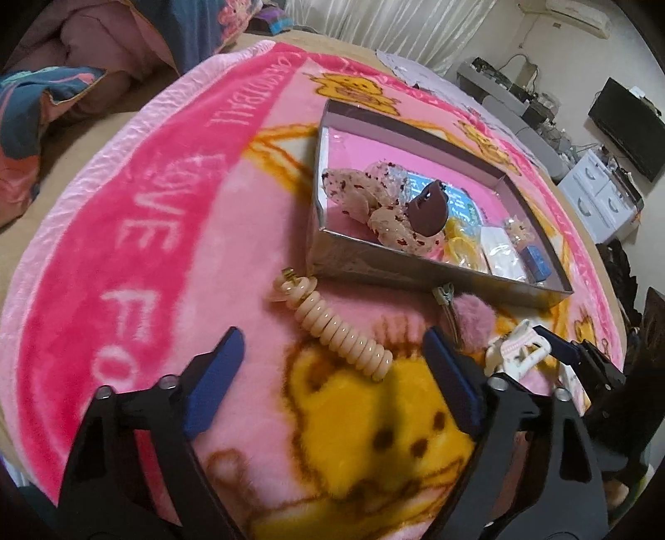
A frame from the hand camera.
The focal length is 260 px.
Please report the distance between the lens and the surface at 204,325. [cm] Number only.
11.9
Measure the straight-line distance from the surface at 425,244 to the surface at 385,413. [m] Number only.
0.101
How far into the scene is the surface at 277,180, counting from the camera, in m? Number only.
0.201
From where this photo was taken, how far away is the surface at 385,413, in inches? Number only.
4.6
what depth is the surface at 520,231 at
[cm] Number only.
23.8
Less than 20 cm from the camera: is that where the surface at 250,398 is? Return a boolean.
true
